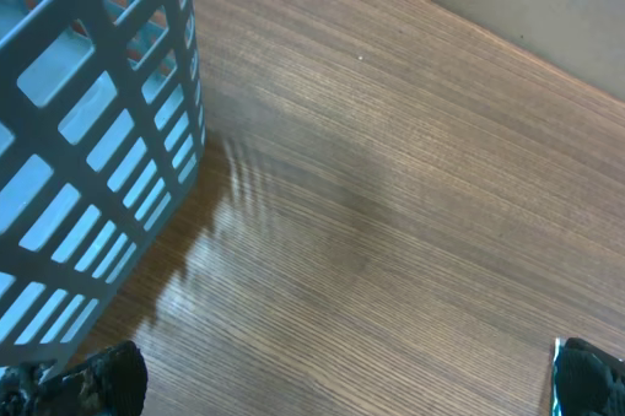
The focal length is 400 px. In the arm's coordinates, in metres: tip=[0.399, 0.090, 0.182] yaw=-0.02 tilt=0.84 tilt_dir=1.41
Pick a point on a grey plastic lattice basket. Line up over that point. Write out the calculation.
Grey plastic lattice basket: pixel (84, 129)
Going straight down, the gripper lands at: (309, 370)
Gap right in the image ~ -0.095 m
Gap up in the image ~ 0.080 m
Image right, in the arm's axes = (cos(yaw), sin(yaw)) = (cos(-0.02), sin(-0.02)) = (1.000, -0.020)
Image up, in the arm's axes = (-sin(yaw), cos(yaw)) = (0.020, 1.000)
Move = gap right * image right + gap up * image up = -0.095 * (1.000, -0.020) + 0.080 * (0.020, 1.000) = (-0.093, 0.082) m
Goal = tip + move = (0.399, 0.090) + (-0.093, 0.082) = (0.306, 0.172) m
Length of the move = sqrt((-0.093)**2 + 0.082**2) = 0.124 m
Lined up already (within 0.02 m)? 0.124 >= 0.02, so no
